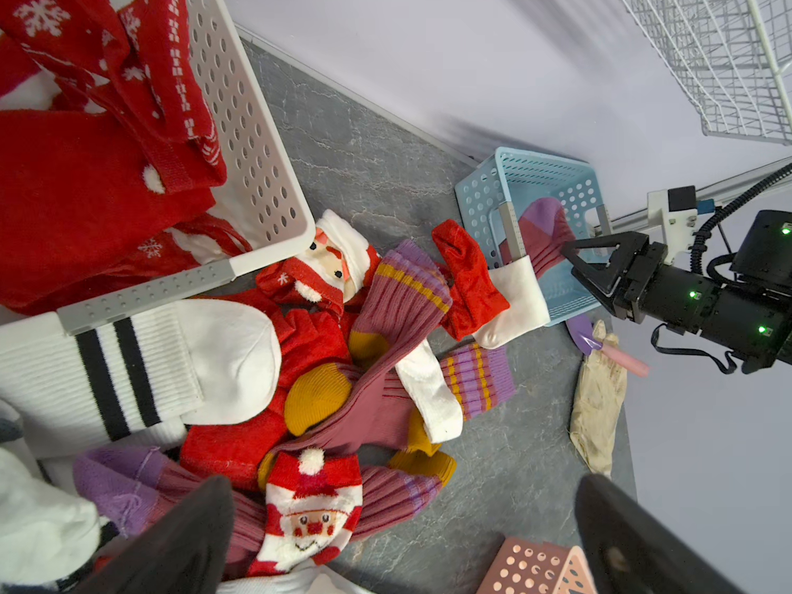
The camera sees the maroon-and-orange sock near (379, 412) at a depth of 33.7 cm.
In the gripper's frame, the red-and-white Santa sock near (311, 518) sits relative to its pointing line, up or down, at 15.8 cm down.
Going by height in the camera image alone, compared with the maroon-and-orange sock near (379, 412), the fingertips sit lower.
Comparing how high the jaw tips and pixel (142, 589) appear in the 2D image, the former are higher.
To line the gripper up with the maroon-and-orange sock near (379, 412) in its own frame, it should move 1.6 cm to the left and 15.6 cm down.
